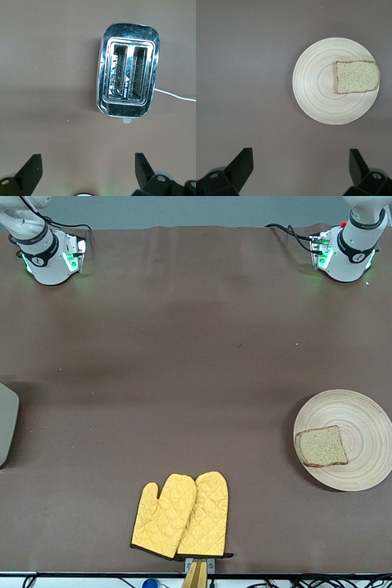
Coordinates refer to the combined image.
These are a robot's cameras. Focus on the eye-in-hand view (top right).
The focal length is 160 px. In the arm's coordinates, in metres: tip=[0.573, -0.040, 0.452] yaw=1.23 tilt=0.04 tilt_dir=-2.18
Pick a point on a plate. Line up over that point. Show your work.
Plate: pixel (314, 92)
Spot straight below the gripper: (313, 104)
Gap right in the picture ~ 0.003 m
Gap up in the picture ~ 0.041 m
Picture right, in the arm's axes = (cos(yaw), sin(yaw)) = (cos(1.23), sin(1.23)) = (0.334, 0.942)
Picture up, in the arm's axes = (-sin(yaw), cos(yaw)) = (-0.942, 0.334)
Move = gap right * picture right + gap up * picture up = 0.003 * (0.334, 0.942) + 0.041 * (-0.942, 0.334) = (-0.038, 0.017) m
Goal = tip + move = (0.573, -0.040) + (-0.038, 0.017) = (0.535, -0.023) m
Length of the move = sqrt((-0.038)**2 + 0.017**2) = 0.042 m
Lined up before the move (within 0.02 m)? 0.042 >= 0.02, so no
